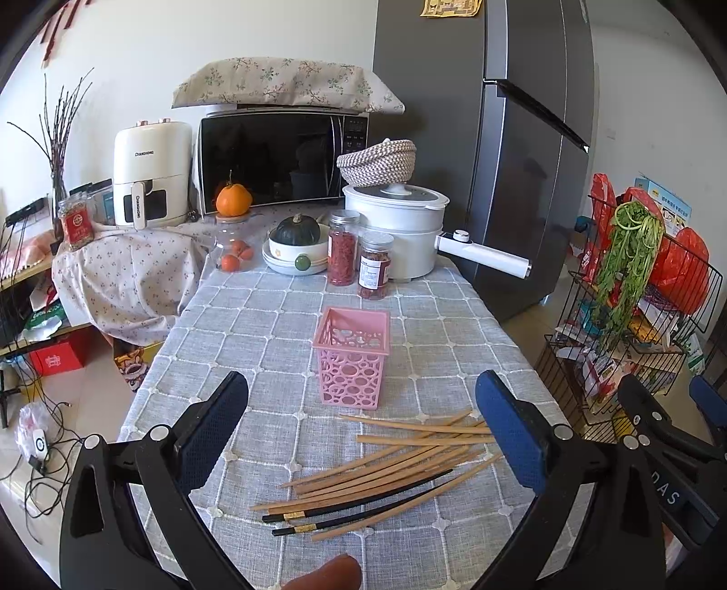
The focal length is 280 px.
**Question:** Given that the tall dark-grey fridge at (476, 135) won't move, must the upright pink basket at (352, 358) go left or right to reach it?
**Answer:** right

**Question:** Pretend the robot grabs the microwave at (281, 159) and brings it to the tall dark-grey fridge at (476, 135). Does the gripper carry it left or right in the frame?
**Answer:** right

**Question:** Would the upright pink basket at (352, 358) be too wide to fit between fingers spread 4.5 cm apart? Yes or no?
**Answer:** Yes.

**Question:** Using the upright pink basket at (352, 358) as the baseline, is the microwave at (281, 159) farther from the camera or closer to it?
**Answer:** farther

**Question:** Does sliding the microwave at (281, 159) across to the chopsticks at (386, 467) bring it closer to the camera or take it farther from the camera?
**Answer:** closer

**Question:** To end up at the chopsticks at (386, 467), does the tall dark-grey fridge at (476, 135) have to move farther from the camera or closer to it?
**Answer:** closer

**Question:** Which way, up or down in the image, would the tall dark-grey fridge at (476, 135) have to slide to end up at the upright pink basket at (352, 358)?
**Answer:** down

